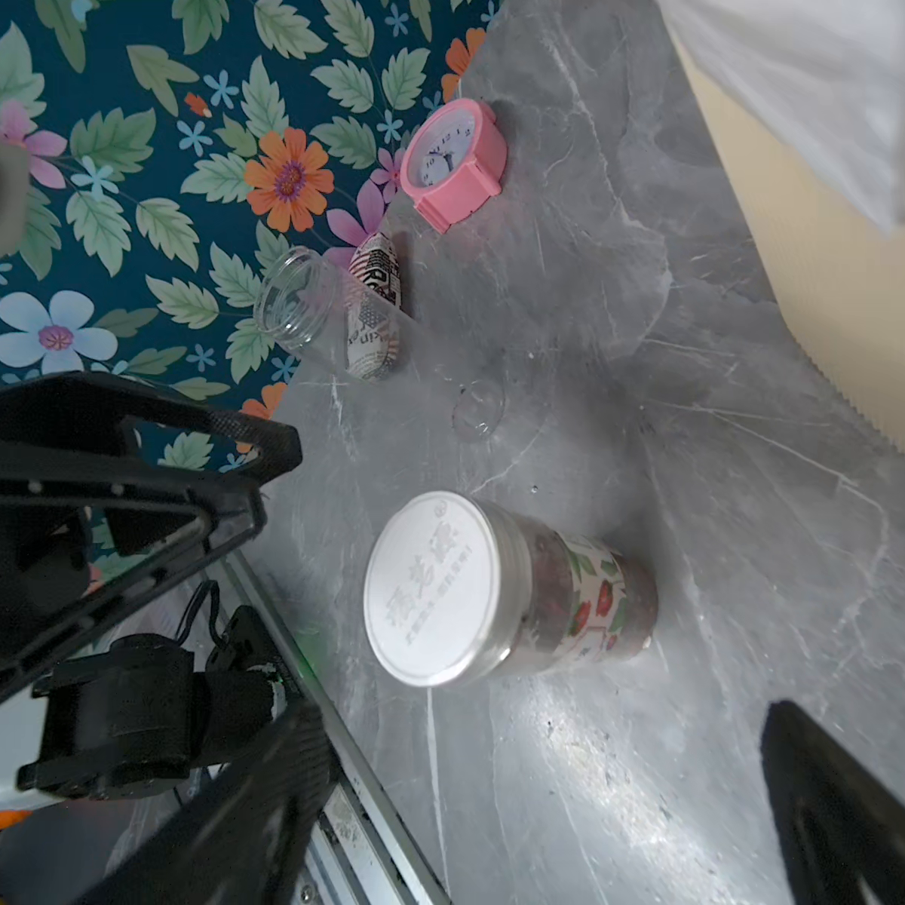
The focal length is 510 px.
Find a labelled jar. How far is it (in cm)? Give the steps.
Location: (491, 592)
Edge pixels: (498, 507), (519, 674)
Size in the image = √((519 − 498)² + (674 − 507)²) = 168 px
Physical size ≈ 6.0 cm
Distance = focal length × physical size ÷ size in the image = 510 × 6.0 ÷ 168 = 18.2 cm
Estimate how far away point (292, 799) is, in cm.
8.6
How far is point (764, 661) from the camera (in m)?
0.262
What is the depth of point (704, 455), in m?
0.309
